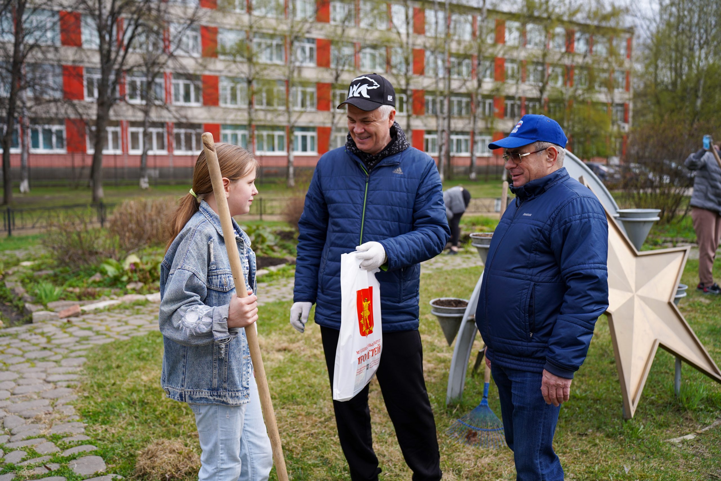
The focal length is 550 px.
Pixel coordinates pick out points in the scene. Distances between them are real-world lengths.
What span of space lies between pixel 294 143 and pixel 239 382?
121 feet

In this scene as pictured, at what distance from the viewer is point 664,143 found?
12.6 metres

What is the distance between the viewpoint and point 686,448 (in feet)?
11.6

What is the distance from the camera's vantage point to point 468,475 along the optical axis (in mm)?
3309

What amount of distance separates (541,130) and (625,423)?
8.23ft

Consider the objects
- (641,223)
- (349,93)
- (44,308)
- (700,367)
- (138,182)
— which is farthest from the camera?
(138,182)

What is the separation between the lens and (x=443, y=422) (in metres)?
3.99

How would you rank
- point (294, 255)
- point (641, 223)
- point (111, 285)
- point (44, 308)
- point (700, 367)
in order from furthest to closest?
1. point (294, 255)
2. point (111, 285)
3. point (44, 308)
4. point (641, 223)
5. point (700, 367)

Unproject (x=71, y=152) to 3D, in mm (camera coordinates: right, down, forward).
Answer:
(-17352, -5296, 32938)

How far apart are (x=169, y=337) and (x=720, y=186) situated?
25.0 feet

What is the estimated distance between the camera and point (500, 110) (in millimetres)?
40969

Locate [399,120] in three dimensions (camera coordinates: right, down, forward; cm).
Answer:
(285, -873, 3978)

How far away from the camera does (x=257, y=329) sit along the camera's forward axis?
6148 millimetres

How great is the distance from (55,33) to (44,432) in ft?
92.7

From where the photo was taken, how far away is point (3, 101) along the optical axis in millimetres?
18328

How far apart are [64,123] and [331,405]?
34.5 meters

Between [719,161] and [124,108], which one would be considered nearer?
[719,161]

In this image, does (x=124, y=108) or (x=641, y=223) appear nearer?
(x=641, y=223)

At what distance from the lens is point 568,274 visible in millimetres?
2289

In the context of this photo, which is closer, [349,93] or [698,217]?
[349,93]

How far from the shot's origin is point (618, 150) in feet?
52.0

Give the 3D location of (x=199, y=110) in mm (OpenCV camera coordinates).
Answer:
(-10148, -8200, 34625)

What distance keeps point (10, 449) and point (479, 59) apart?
115 feet
